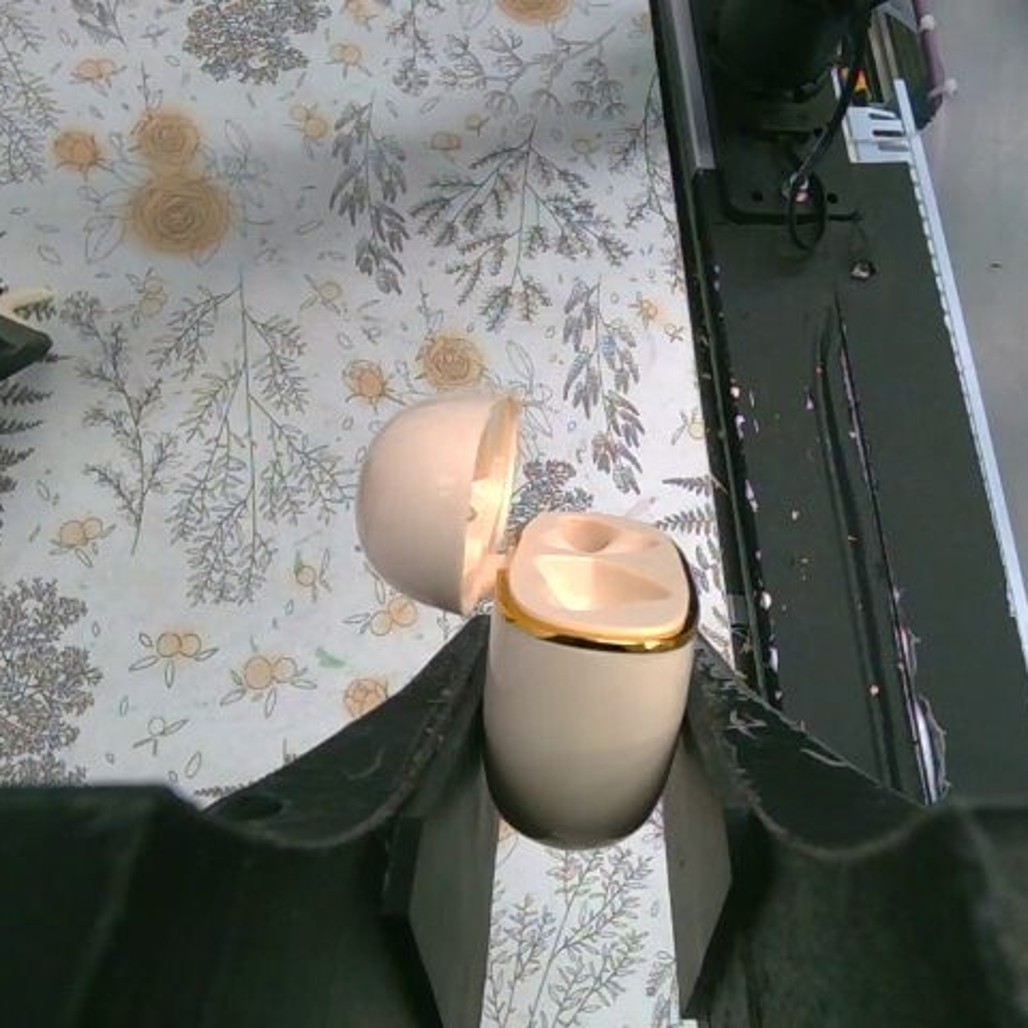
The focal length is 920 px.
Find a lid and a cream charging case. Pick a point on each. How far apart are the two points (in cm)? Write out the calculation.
Lid: pixel (435, 480), depth ≈ 9.1 cm
Cream charging case: pixel (587, 583), depth ≈ 10.0 cm
Gap in the image plane ≈ 1.8 cm
Depth gap = 10.0 - 9.1 = 0.9 cm
Distance = √(gap in the image plane² + depth gap²) = √(1.8² + 0.9²) = 2.0 cm
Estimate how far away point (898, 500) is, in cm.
43.1
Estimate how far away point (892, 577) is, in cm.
41.9
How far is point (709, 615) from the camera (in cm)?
40.3
